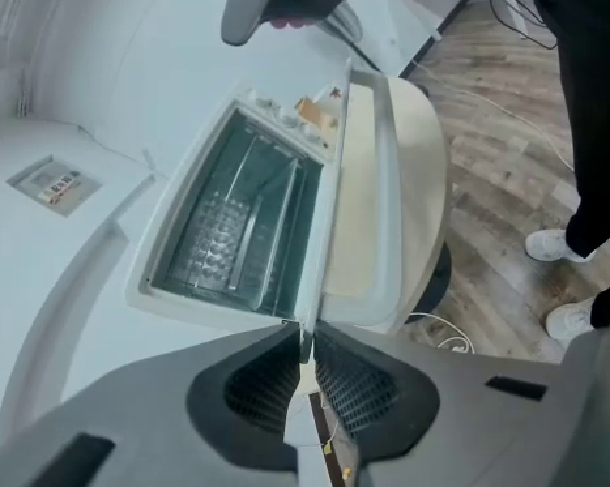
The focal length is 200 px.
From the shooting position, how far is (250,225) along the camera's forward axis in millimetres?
519

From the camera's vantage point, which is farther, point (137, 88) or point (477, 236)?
point (137, 88)

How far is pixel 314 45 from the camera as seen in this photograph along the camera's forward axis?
3.579ft

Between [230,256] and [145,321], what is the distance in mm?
791

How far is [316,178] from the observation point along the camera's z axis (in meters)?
0.415

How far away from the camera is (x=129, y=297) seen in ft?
0.572

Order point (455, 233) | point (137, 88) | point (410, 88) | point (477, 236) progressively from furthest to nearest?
point (137, 88)
point (455, 233)
point (477, 236)
point (410, 88)

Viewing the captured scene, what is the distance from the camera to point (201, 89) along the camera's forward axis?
112.0 cm

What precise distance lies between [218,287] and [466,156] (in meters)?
1.319

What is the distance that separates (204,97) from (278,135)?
4.620 ft

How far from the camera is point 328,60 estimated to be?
119.1 centimetres

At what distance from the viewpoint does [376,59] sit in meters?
1.240

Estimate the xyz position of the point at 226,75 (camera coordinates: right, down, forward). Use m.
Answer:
(-0.582, -1.248, 1.105)

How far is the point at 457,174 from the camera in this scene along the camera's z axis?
2.909 feet

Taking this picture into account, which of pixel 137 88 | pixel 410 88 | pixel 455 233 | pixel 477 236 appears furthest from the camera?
pixel 137 88

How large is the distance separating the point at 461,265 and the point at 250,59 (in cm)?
186.7

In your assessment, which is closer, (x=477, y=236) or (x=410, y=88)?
(x=410, y=88)

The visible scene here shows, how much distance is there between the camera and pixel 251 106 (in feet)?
0.987

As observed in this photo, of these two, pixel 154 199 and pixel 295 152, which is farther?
pixel 154 199

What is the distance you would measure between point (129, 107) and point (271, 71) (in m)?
1.173

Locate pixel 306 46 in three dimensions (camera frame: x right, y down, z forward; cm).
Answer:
(2.2, -149.8, 108.8)

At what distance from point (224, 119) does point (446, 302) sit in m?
1.037

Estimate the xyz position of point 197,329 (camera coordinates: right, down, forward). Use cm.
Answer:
(-59.3, 49.4, 99.0)
